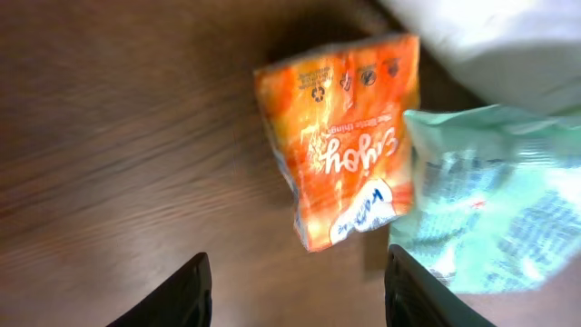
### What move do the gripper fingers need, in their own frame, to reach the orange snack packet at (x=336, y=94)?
0.015 m to the right, 0.051 m up, 0.021 m forward

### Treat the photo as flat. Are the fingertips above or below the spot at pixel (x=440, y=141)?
below

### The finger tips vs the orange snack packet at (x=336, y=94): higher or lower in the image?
lower

